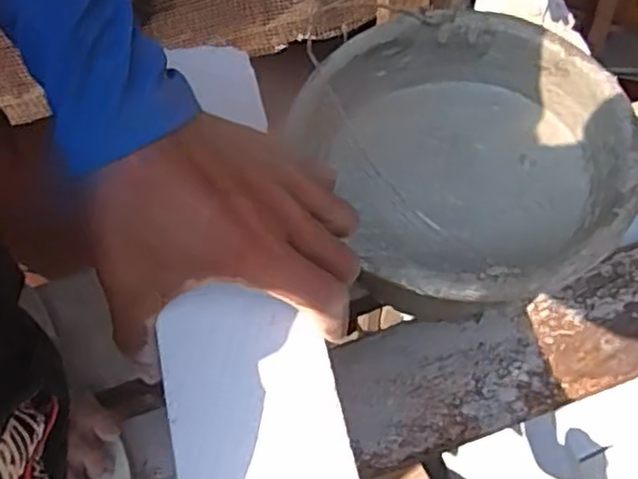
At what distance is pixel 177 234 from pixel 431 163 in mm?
303

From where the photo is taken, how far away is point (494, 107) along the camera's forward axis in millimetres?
562

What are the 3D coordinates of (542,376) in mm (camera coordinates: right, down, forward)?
(195, 120, 585)

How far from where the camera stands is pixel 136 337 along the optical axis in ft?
1.05

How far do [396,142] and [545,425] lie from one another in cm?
66.3

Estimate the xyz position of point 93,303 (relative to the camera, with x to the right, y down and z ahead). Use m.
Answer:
(-0.193, 0.055, 0.576)

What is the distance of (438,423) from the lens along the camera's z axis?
22.58 inches

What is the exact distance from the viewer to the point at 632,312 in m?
0.61

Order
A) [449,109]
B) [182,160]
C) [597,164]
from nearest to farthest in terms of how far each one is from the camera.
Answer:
[182,160] → [597,164] → [449,109]

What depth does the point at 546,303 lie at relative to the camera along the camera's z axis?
0.61 metres

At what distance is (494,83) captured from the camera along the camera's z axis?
563 mm

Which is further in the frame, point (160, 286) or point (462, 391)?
point (462, 391)

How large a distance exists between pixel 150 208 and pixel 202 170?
2.8cm

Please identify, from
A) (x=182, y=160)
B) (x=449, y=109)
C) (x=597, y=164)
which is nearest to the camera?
(x=182, y=160)

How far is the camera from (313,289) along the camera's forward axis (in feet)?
1.00

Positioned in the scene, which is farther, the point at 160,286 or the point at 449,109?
the point at 449,109

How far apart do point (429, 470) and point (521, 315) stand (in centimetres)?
164.5

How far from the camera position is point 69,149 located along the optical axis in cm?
29.2

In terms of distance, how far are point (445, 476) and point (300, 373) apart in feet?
6.28

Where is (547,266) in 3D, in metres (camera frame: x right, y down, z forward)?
(0.150, 0.018, 0.440)

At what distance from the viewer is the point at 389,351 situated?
59.3cm

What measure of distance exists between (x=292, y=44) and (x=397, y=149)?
41.0cm
